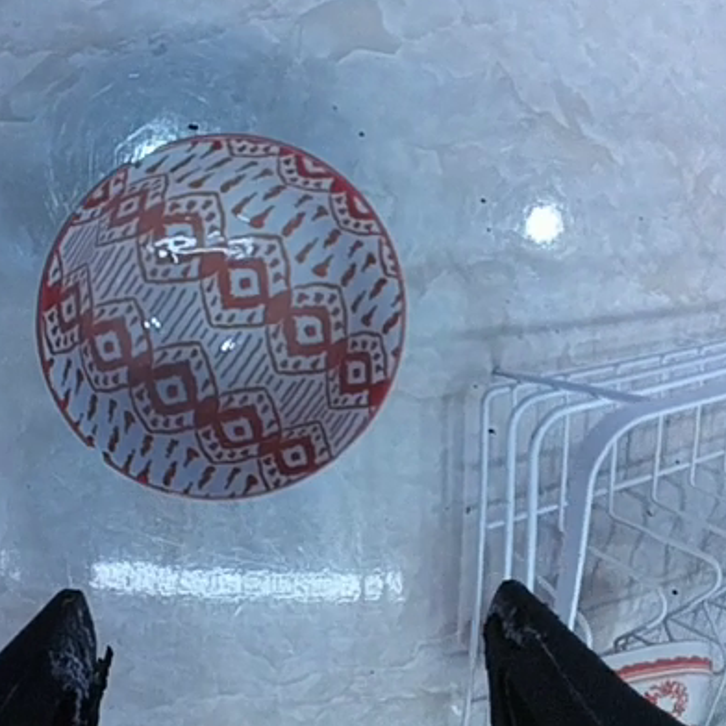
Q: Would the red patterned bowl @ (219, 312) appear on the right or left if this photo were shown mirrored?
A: right
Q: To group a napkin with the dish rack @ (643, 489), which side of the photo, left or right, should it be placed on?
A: right
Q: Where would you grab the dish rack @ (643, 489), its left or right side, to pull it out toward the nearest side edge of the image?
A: right
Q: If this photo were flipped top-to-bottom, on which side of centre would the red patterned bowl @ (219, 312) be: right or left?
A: left
